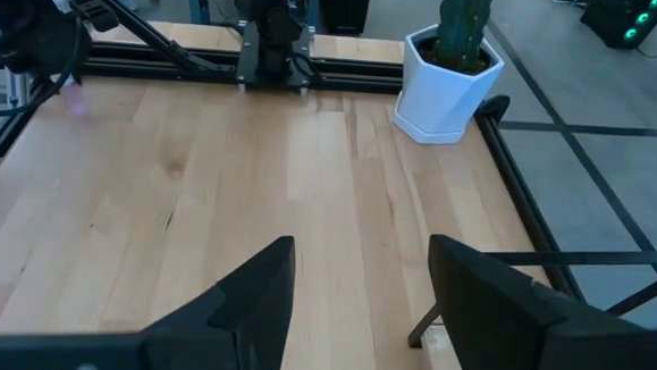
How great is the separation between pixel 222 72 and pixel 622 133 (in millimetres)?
2462

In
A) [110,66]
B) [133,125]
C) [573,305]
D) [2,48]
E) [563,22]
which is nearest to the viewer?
[573,305]

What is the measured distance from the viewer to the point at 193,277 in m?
0.416

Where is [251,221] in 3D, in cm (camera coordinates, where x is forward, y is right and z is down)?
(47.2, -9.9, 4.7)

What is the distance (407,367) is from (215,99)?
49.1cm

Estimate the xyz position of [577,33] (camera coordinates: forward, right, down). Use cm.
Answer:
(295.5, 202.1, -123.1)

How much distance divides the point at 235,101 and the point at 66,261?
1.102 feet

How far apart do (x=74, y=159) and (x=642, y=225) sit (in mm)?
2199

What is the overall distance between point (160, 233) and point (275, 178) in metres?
0.164

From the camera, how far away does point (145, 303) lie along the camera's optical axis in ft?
1.284

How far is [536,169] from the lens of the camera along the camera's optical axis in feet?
6.091

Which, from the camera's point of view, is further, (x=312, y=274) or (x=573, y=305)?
(x=312, y=274)

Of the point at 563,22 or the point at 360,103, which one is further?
the point at 563,22

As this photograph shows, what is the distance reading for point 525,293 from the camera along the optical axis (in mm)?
70

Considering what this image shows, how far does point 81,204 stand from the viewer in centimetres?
45.9

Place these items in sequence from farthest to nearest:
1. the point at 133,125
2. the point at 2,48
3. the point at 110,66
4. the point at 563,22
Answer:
1. the point at 563,22
2. the point at 110,66
3. the point at 133,125
4. the point at 2,48

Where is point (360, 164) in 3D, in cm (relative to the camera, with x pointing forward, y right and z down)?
(56.0, 4.8, -3.2)

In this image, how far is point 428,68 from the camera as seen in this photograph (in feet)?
1.656

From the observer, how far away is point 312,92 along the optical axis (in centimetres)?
65.8

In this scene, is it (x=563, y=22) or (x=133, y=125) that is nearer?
(x=133, y=125)

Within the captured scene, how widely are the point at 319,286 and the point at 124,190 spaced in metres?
0.285

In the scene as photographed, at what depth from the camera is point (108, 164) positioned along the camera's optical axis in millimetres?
505

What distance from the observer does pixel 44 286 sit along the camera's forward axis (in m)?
0.390
